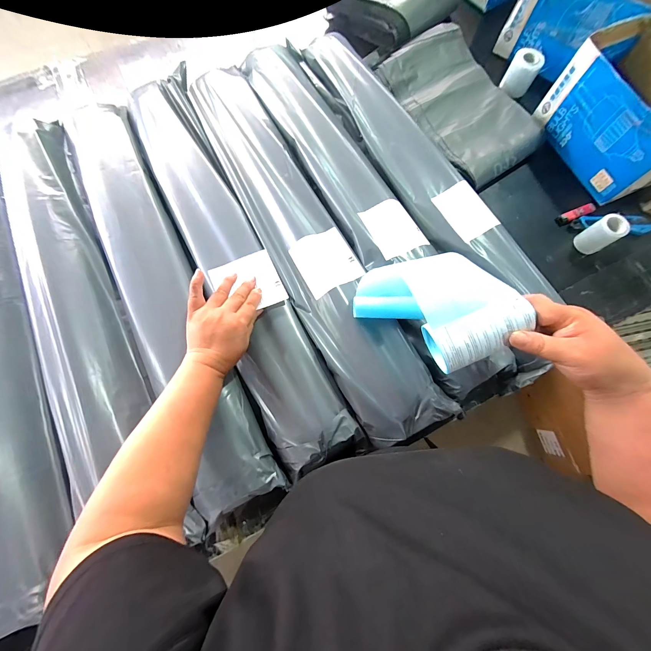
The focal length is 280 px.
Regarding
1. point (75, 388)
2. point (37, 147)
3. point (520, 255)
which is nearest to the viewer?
point (75, 388)

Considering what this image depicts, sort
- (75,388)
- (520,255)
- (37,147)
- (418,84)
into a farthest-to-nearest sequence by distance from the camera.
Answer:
(418,84) > (37,147) > (520,255) > (75,388)

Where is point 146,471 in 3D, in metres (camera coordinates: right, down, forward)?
(-0.178, 0.145, 0.279)

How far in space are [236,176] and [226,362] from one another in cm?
34.4

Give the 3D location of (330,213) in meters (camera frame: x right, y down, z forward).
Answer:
(0.009, -0.197, 0.494)

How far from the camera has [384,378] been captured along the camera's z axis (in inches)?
16.11

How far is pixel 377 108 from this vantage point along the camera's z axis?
55.3 cm

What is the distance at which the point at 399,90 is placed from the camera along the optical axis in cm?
66.6

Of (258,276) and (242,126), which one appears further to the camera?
(242,126)

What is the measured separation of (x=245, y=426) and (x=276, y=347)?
126 millimetres

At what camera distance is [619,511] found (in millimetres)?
211

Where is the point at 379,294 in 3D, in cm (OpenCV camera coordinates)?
(7.8, -4.6, 41.0)

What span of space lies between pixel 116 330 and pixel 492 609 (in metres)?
0.559

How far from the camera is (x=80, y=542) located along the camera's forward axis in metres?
0.241

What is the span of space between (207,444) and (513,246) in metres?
0.576

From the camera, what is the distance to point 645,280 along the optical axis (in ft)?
1.882

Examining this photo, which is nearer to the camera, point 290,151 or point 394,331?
point 394,331

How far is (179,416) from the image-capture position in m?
0.318

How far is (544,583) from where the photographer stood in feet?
0.501

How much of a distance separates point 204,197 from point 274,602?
559mm

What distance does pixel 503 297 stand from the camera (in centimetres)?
30.0

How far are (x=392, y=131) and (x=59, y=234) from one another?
24.60 inches
